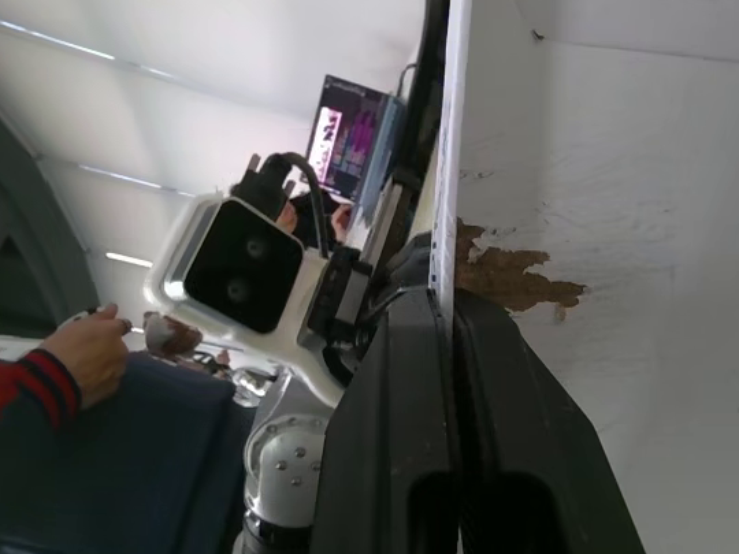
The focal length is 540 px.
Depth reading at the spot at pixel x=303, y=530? 28.9 cm
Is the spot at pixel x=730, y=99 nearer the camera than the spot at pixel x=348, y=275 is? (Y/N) Y
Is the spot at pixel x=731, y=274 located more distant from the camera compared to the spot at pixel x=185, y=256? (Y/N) N
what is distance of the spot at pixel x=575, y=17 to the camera 11.8 cm
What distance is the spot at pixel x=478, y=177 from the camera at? 11.5 cm
